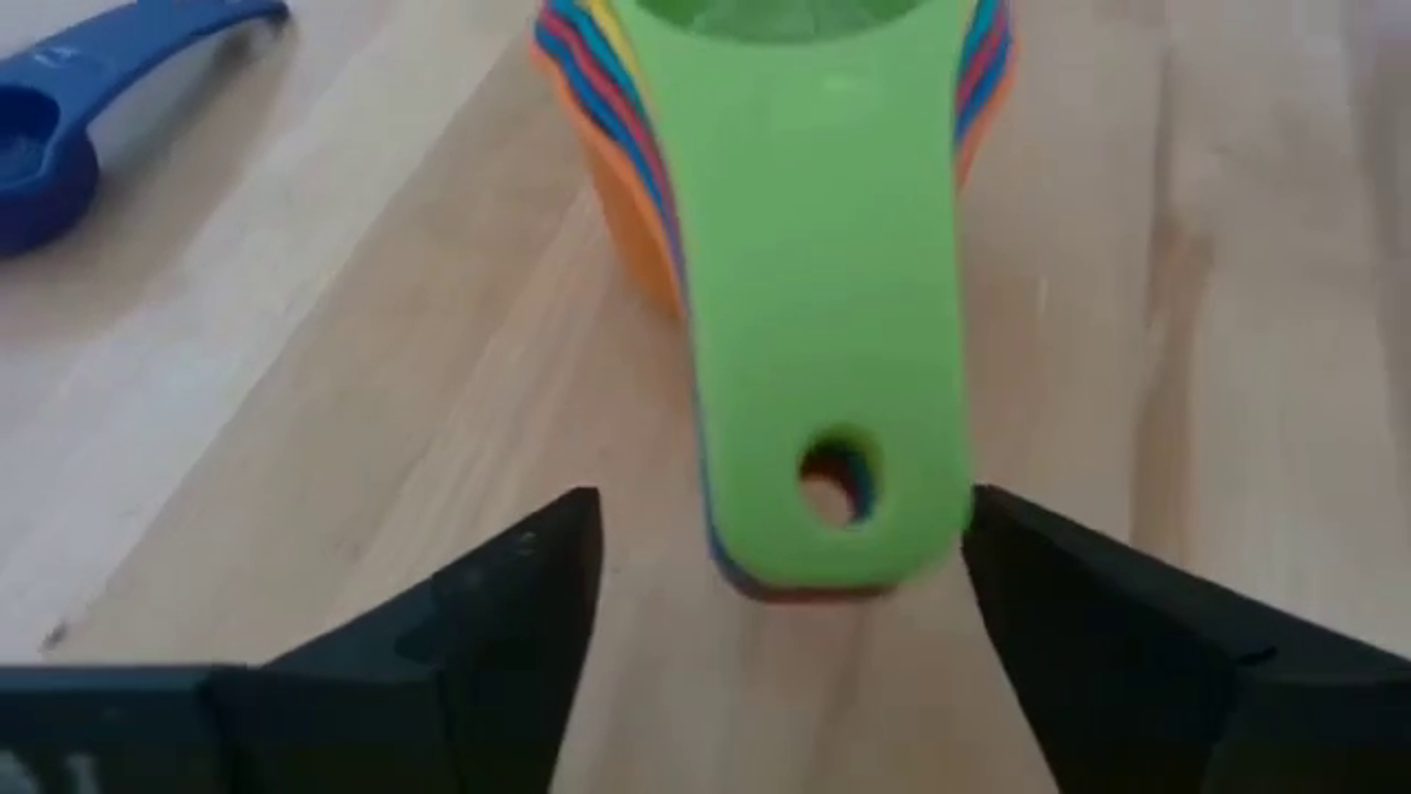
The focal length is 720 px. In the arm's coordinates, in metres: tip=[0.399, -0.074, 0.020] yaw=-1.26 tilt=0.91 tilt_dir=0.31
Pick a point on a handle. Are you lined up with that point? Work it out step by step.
Handle: pixel (80, 67)
Spot straight below the gripper: (777, 529)
Error right in the image ≈ -0.182 m
Error up in the image ≈ 0.139 m
Image right, in the arm's axes = (cos(yaw), sin(yaw)) = (cos(-1.26), sin(-1.26)) = (0.306, -0.952)
Image up, in the arm's axes = (-sin(yaw), cos(yaw)) = (0.952, 0.306)
Move = error right * image right + error up * image up = -0.182 * (0.306, -0.952) + 0.139 * (0.952, 0.306) = (0.077, 0.216) m
Target = tip + move = (0.399, -0.074) + (0.077, 0.216) = (0.476, 0.142) m
Length of the move = sqrt(0.077^2 + 0.216^2) = 0.229 m
Lined up (within 0.02 m)? 0.229 >= 0.02, so no
